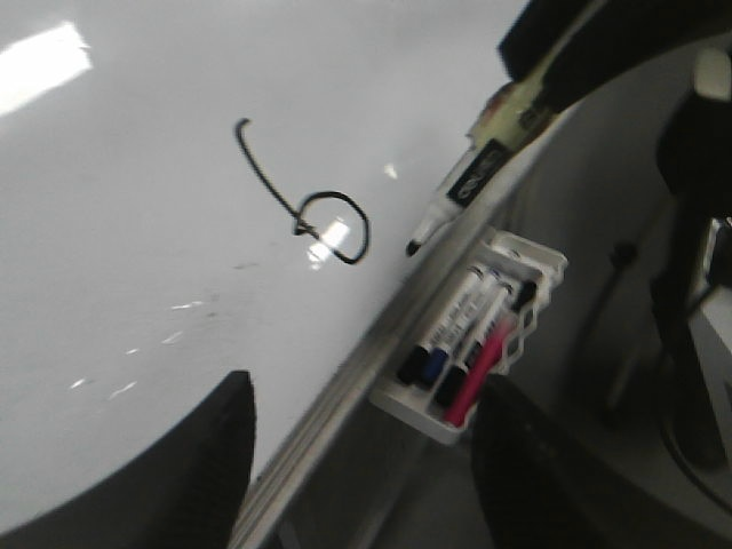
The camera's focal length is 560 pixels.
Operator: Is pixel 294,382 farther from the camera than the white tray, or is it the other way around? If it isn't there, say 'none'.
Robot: the white tray
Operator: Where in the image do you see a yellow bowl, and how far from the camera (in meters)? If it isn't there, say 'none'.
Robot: none
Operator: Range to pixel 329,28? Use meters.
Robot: 0.331 m
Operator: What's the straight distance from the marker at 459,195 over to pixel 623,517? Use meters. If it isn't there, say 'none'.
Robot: 0.167 m
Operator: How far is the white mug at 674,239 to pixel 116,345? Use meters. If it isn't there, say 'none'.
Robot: none
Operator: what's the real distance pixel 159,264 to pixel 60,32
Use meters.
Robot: 0.107 m
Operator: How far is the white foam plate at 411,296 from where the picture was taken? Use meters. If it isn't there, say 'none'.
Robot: none
